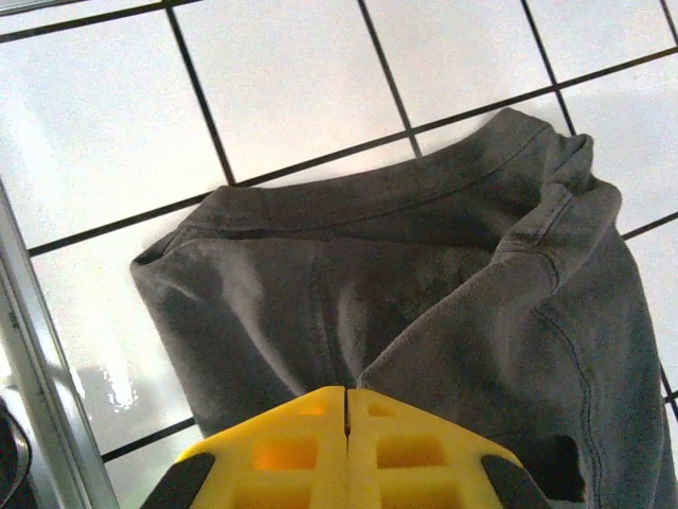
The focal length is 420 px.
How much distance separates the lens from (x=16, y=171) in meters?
0.19

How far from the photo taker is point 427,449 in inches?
2.75

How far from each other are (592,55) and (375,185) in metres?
0.17

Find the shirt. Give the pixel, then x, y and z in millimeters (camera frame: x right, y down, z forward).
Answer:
(424,276), at (45, 10, 217)

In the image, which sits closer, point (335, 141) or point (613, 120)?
point (335, 141)

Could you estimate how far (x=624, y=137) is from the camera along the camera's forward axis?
0.26 m

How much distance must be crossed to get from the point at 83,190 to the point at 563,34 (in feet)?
0.93

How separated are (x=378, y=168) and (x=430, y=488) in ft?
0.61

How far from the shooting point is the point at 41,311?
0.19 m

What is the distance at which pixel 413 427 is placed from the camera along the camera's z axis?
72 mm

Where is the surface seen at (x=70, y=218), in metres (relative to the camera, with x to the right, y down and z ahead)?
(-0.125, -0.018, 0.194)

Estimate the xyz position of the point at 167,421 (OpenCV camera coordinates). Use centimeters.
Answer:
(-7.9, 7.7, 19.5)

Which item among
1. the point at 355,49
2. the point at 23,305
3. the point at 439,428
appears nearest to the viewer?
the point at 439,428

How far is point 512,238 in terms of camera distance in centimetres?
20.4

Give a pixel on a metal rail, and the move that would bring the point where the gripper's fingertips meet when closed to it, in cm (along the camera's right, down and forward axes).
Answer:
[42,403], offset (-13.2, 3.1, 9.1)

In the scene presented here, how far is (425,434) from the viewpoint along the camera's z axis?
7.1 centimetres

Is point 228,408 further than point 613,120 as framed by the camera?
No

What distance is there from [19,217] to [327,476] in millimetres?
201

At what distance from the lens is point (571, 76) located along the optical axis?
25.2cm
